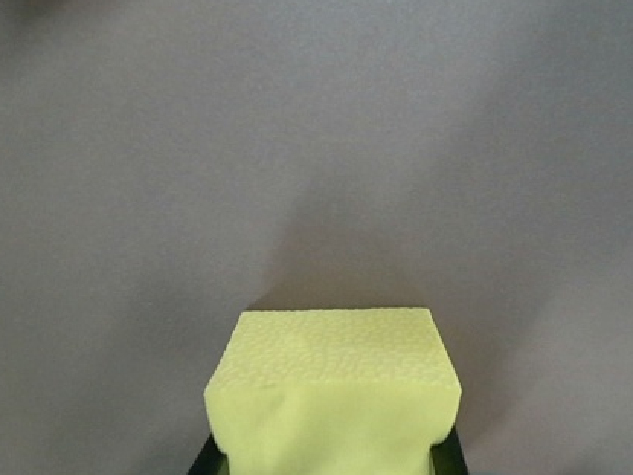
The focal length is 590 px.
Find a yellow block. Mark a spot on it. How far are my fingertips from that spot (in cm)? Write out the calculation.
Where the fingertips would meet: pixel (335, 443), depth ≈ 16.4 cm
Yellow block: pixel (331, 402), depth ≈ 13.4 cm
Ahead = object depth − fingertip depth = 13.4 − 16.4 = -3.0 cm
Right of the fingertips ≈ 0.1 cm
Down from the fingertips ≈ -2.0 cm
Distance = √(ahead² + right² + down²) = √((-3.0)² + 0.1² + (-2.0)²) = 3.6 cm
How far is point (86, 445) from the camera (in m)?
0.19
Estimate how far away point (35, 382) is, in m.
0.19
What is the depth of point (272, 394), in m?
0.13
